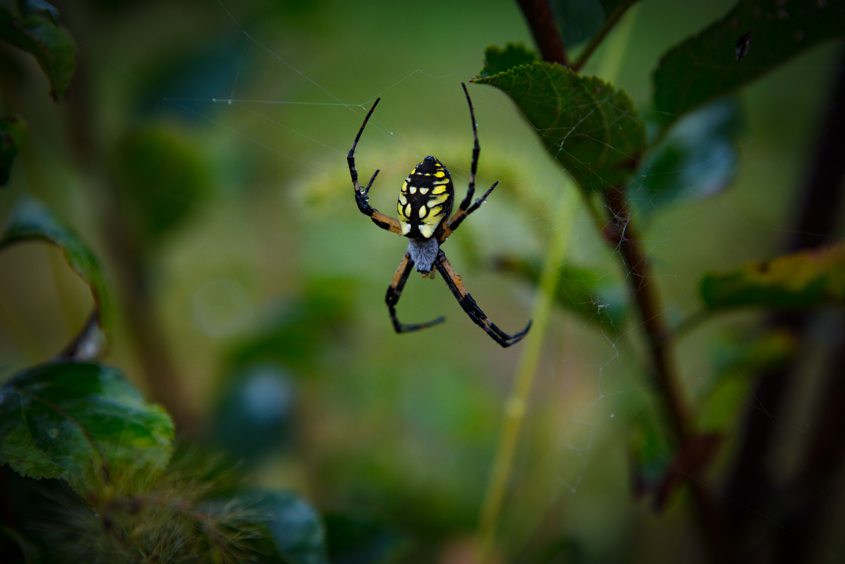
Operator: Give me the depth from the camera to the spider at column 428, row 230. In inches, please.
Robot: 5.1 inches.
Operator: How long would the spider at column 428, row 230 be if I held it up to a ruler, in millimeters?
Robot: 60 millimeters.
